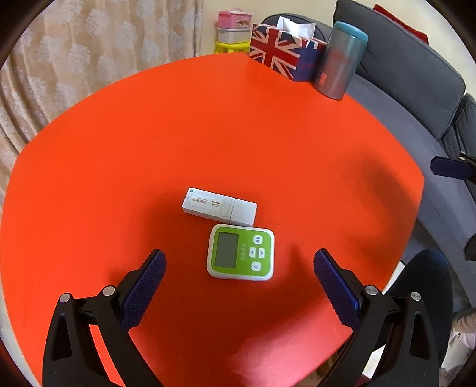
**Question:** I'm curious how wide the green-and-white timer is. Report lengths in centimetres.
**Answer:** About 5 cm across.

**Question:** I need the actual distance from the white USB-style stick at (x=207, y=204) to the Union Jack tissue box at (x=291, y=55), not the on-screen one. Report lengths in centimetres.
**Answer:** Close to 32 cm.

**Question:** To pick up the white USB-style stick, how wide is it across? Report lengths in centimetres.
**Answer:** Approximately 2 cm.

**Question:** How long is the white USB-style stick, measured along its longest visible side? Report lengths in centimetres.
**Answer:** 6 cm.

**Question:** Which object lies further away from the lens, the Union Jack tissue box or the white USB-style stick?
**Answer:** Looks like the Union Jack tissue box.

